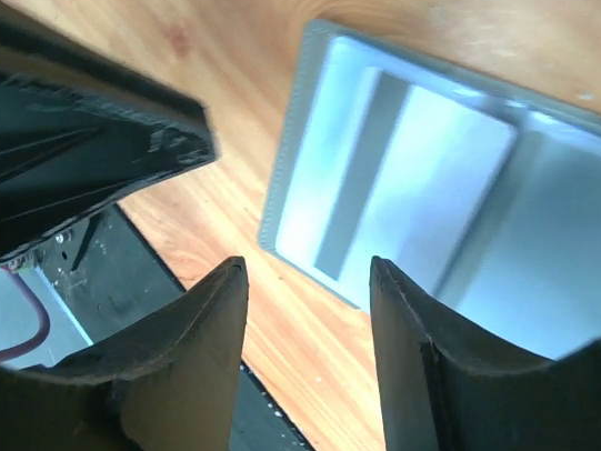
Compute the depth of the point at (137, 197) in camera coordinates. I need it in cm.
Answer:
28.2 cm.
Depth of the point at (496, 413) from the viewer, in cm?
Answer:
5.0 cm.
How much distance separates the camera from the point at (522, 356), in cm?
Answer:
7.2 cm.
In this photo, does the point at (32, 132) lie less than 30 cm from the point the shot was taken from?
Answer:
Yep.
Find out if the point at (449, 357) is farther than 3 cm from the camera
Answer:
Yep.
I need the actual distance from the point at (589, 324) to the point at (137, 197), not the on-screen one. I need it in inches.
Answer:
9.2 in.
